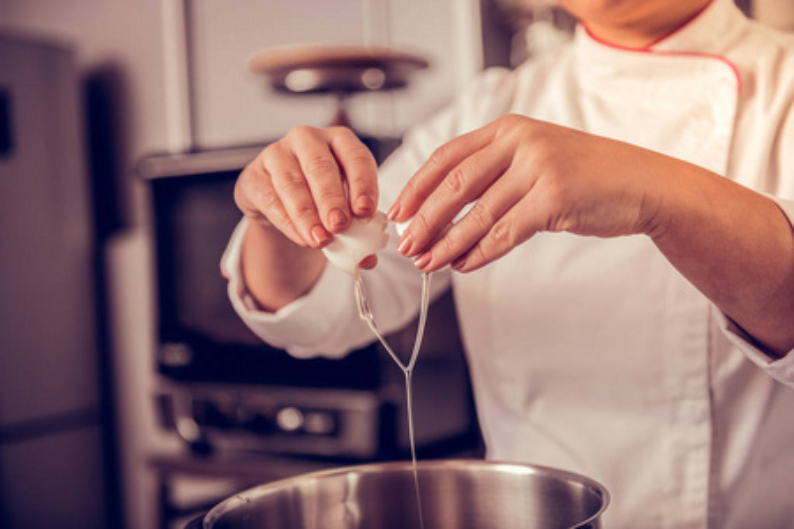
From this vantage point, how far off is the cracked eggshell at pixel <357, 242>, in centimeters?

approximately 82.4 cm

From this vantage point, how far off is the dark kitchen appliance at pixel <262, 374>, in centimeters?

approximately 159.8 cm

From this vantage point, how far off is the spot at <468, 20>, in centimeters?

approximately 168.8 cm

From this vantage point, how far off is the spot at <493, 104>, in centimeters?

approximately 111.4 cm

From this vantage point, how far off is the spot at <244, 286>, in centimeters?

approximately 100.6 cm

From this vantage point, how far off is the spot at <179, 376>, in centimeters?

approximately 169.2 cm

